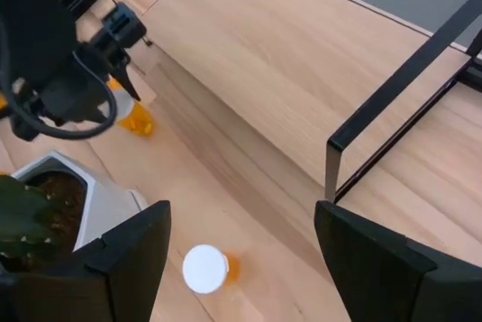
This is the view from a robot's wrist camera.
(1) Checking: how far is the white cap @ 205,263 from my camera right now in centimetres?
Solution: 28.5 cm
(2) Could you tell me whether the white cap @ 205,263 would fit into a gap 6 cm wide?
Solution: Yes
(3) distance the white angular pot @ 113,203 and the white cap @ 205,263
I need it in centimetres.
Solution: 11.4 cm
(4) Depth reading at the white angular pot in centimetres?
Solution: 30.7 cm
